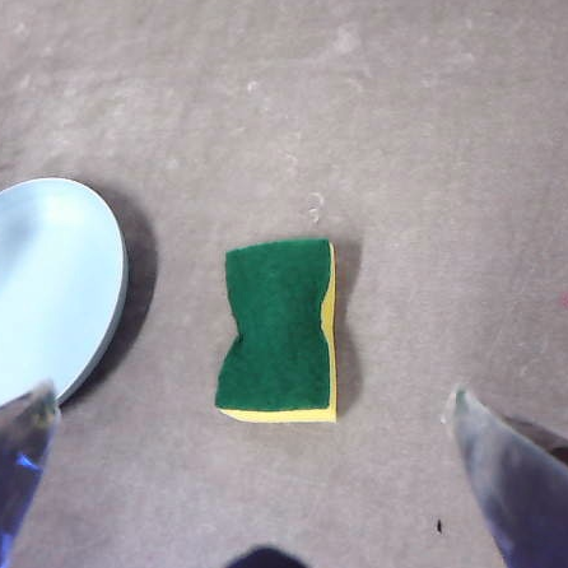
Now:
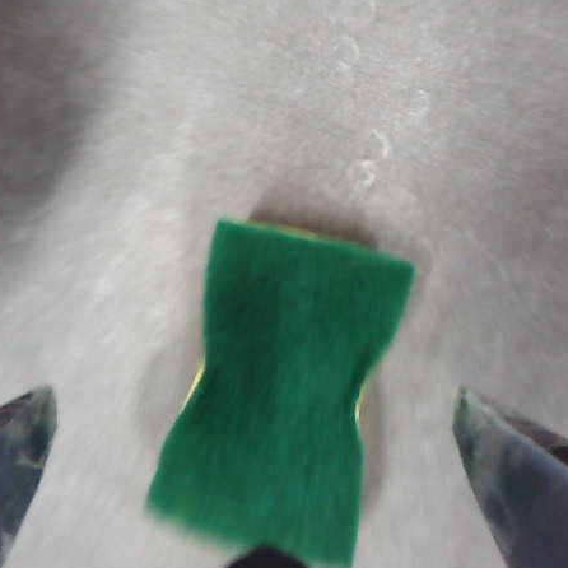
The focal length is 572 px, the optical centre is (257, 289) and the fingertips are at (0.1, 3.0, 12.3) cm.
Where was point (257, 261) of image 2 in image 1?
[246, 263]
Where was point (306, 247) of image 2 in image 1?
[268, 247]
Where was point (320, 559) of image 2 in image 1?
[309, 401]
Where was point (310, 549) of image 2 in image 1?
[302, 397]
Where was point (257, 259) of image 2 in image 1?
[246, 262]
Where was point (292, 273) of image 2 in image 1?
[263, 261]
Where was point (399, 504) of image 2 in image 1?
[374, 385]
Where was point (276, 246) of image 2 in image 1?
[253, 251]
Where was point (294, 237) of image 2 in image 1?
[261, 244]
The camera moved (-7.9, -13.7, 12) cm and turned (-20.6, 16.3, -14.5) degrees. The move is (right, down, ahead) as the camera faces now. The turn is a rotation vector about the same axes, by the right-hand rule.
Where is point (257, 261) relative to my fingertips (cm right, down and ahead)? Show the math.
Same point in image 1: (246, 263)
Lens distortion: small
With the camera's turn undone = (246, 263) rotated by (20.6, -16.3, 14.5) degrees = (106, 13)
Parallax in y = 13 − 261 = -248 px
Pixels from centre = 13 − 289 = -276 px
Depth = (focal length × move down − pixels from centre × move ahead) / parallax = (572 × (-13.7) − (-276) × 12) / (-248) = (-7836.4 − (-3312)) / (-248) = -4524.4 / (-248) = 18.2 cm
Right of the camera = (x − centre x) × depth / focal length = (257 − 257) × 18.2 / 572 = 0.0 cm
Down from the camera = (y − centre y) × depth / focal length = (261 − 289) × 18.2 / 572 = -0.9 cm
Offset = (right, down, depth) − fingertips = (0.0, -0.9, 18.2) − (0.1, 3.0, 12.3) = (-0.1, -3.9, 5.9) cm
Would the fingertips close on that exact spot? no
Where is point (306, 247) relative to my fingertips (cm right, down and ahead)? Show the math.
Same point in image 1: (268, 247)
Lens distortion: small
With the camera's turn undone = (268, 247) rotated by (20.6, -16.3, 14.5) degrees = (135, 2)
Parallax in y = 2 − 247 = -245 px
Pixels from centre = 2 − 289 = -287 px
Depth = (focal length × move down − pixels from centre × move ahead) / parallax = (572 × (-13.7) − (-287) × 12) / (-245) = (-7836.4 − (-3444)) / (-245) = -4392.4 / (-245) = 17.9 cm
Right of the camera = (x − centre x) × depth / focal length = (306 − 257) × 17.9 / 572 = 1.5 cm
Down from the camera = (y − centre y) × depth / focal length = (247 − 289) × 17.9 / 572 = -1.3 cm
Offset = (right, down, depth) − fingertips = (1.5, -1.3, 17.9) − (0.1, 3.0, 12.3) = (1.4, -4.3, 5.6) cm
Would the fingertips close on that exact spot? no
